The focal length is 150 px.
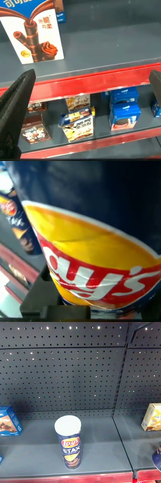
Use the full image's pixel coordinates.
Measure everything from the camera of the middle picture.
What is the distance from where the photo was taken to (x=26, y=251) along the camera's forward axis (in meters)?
0.347

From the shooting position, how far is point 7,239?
15.51 inches

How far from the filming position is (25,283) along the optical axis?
2.579 ft

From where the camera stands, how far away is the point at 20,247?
373 mm

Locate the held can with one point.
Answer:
[99, 250]

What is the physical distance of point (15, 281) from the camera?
2.689 feet

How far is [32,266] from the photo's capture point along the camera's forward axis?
0.325 meters

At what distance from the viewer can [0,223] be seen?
462 mm
